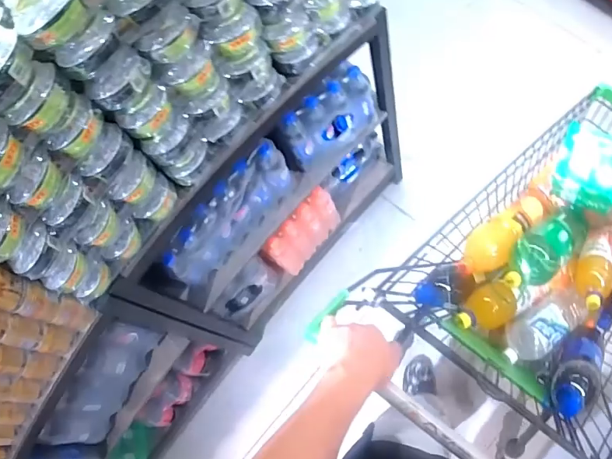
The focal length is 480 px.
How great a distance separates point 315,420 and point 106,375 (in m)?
0.734

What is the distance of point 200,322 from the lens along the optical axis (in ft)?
4.366

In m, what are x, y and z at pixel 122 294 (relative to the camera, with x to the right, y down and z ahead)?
(-0.374, 0.114, 0.912)

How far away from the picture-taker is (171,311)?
1.157 m

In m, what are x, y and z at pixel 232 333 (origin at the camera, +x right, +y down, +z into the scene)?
(-0.241, 0.325, 1.499)

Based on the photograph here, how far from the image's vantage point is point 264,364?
1633 mm

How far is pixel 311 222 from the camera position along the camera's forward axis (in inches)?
54.52

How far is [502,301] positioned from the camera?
872 millimetres

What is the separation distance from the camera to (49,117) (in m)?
0.554

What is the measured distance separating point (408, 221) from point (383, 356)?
1126mm

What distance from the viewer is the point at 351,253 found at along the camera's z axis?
168.1 cm

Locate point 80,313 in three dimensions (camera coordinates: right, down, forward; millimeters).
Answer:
(-423, 133, 808)

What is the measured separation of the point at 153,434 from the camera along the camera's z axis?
1.513 m

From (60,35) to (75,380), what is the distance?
2.370ft

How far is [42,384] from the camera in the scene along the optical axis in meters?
0.815
